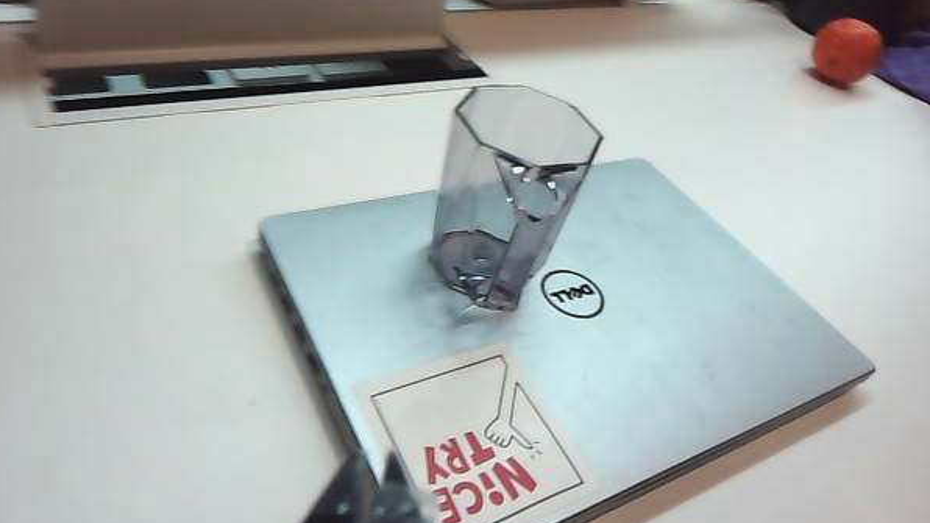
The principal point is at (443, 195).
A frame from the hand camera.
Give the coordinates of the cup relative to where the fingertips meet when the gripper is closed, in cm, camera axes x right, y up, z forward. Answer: (4.3, 3.8, 25.6)
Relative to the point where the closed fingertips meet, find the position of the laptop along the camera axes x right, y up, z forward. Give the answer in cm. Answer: (15.0, -4.5, 33.1)
